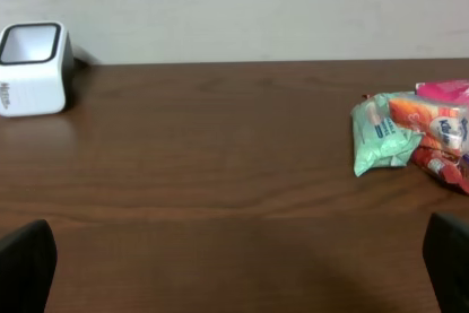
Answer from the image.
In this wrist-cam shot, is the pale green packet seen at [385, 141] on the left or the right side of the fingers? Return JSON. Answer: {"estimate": "right"}
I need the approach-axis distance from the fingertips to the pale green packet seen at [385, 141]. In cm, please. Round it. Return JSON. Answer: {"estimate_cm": 26}
